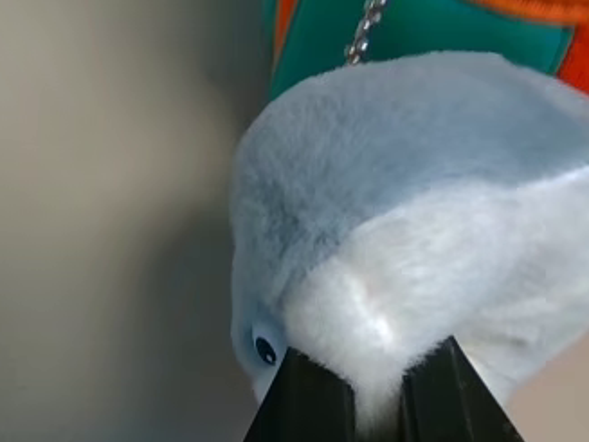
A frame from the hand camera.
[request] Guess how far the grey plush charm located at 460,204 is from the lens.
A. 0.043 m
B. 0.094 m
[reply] B
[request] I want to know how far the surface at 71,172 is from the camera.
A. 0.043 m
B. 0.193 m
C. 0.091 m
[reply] B
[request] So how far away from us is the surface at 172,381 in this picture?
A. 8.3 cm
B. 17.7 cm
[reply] B
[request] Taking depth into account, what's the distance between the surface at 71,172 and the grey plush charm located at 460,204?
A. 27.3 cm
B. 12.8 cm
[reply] B
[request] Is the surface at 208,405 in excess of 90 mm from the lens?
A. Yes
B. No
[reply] A
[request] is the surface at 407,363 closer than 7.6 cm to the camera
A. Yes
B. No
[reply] B
